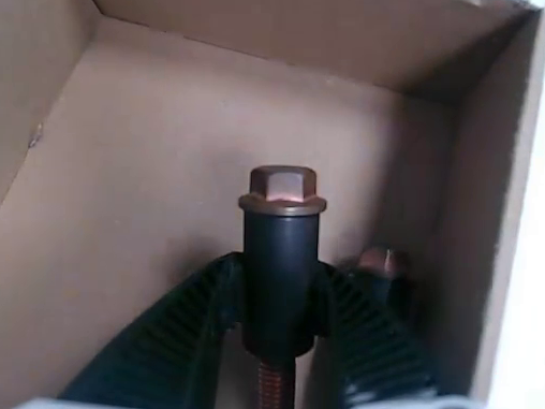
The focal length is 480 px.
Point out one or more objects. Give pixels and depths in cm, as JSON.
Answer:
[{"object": "copper-coloured flanged bolt", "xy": [283, 190], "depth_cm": 11.5}, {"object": "open brown cardboard box", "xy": [8, 128], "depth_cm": 16.3}, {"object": "black cylindrical sleeve", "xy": [281, 240], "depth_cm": 11.5}]

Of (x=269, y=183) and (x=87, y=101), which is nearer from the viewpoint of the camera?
(x=269, y=183)

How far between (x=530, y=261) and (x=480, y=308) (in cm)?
6.3

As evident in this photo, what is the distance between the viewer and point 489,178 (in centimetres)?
11.5

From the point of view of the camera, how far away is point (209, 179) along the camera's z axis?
16.1 cm

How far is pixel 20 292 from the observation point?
0.15 metres

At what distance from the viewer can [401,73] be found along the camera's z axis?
16.0 centimetres

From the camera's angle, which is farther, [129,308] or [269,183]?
[129,308]

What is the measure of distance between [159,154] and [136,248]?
0.03 metres

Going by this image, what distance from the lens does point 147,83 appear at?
0.573ft

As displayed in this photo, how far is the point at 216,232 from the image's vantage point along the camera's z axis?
155mm

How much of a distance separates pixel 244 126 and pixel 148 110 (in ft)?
0.11

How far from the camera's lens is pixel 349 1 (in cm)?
14.1

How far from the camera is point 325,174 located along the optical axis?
158 millimetres

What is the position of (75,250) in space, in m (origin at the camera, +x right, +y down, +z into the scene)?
(-0.062, 0.015, 0.157)

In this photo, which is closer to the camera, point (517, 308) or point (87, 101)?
point (517, 308)

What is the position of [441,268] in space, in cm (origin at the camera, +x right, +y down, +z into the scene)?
(4.6, 1.8, 13.0)

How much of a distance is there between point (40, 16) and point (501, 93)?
0.15 metres
